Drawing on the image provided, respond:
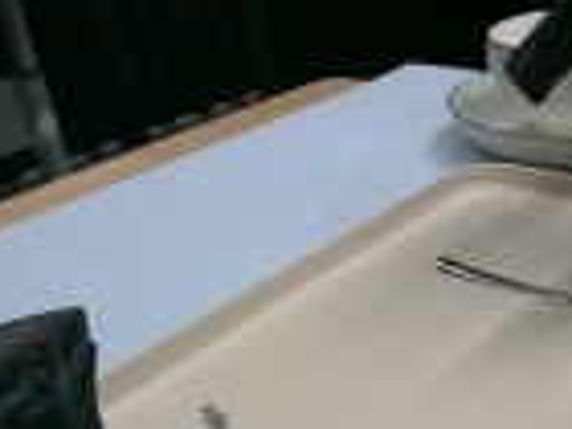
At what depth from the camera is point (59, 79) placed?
2458 mm

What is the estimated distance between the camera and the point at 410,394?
336mm

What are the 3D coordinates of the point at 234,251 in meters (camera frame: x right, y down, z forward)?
(-0.025, 0.020, 0.488)

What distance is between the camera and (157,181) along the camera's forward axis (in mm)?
610

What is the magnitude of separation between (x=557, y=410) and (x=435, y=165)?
27.8 cm

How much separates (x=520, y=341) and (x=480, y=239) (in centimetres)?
10.3

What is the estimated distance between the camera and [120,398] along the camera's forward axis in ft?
1.196

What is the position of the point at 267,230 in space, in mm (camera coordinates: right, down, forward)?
(-8, 10, 509)

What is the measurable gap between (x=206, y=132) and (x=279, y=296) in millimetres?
348

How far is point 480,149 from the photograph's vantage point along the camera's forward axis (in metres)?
0.584

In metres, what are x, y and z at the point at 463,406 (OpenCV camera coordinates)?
(0.066, 0.072, 0.323)

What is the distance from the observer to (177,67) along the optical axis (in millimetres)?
2587

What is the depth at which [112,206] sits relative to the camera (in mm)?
579

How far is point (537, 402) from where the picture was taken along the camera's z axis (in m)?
0.318

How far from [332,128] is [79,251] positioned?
0.742 ft

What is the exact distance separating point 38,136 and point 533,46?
5.827 ft

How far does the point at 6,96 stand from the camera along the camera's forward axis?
6.610 feet
